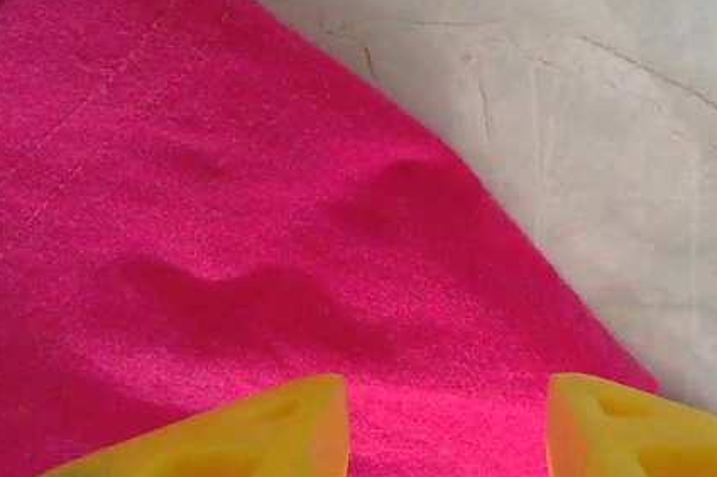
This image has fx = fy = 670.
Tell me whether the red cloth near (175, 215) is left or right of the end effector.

Left.

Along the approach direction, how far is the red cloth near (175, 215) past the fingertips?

Roughly 3.1 centimetres.

